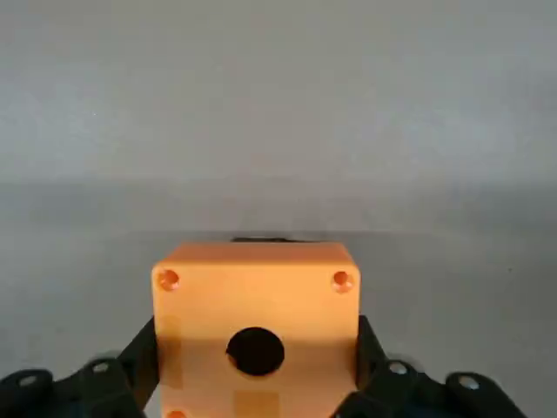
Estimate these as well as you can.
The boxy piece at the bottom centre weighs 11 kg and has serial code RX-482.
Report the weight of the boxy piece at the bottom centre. 11 kg
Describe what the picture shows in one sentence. An orange block-like piece with a round dark hole in its face sits between black jointed parts at the bottom of the view, in front of a plain grey surface.
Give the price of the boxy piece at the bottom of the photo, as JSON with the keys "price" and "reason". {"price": null, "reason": "The price can't be told from the photo."}
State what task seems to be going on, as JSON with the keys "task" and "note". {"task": "unclear", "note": "The view is mostly an empty plain surface, so no particular task can be made out."}
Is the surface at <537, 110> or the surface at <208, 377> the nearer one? surface at <208, 377>
